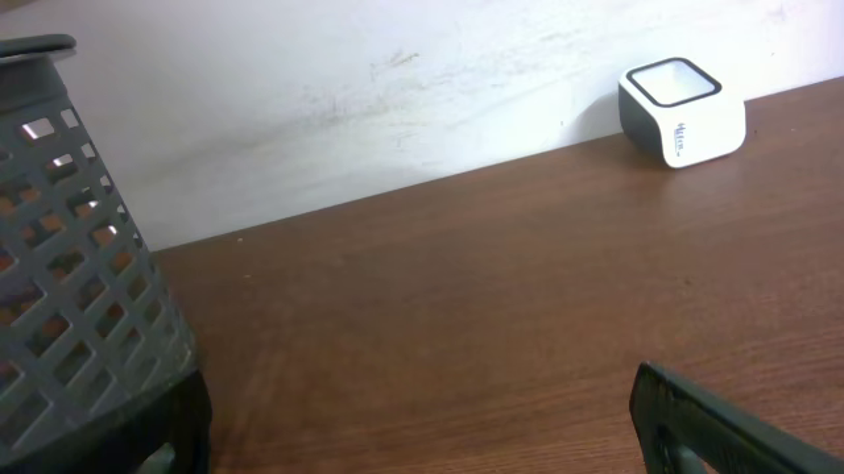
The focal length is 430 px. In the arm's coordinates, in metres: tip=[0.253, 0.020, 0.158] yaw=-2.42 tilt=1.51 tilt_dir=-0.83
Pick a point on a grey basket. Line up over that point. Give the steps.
Grey basket: at (95, 333)
Where the gripper would land: below the picture
Error right in the picture: about -0.219 m
Error up in the picture: about 0.128 m
Picture right, in the arm's axes = (cos(yaw), sin(yaw)) = (cos(-2.42), sin(-2.42)) = (-0.751, -0.661)
Picture up, in the arm's axes = (-sin(yaw), cos(yaw)) = (0.661, -0.751)
Move = error right * picture right + error up * picture up = -0.219 * (-0.751, -0.661) + 0.128 * (0.661, -0.751) = (0.249, 0.049) m
Goal = tip + move = (0.253, 0.020) + (0.249, 0.049) = (0.502, 0.069) m
Distance to move = sqrt(0.249^2 + 0.049^2) = 0.254 m
Lined up before the move (within 0.02 m)? 0.254 >= 0.02, so no
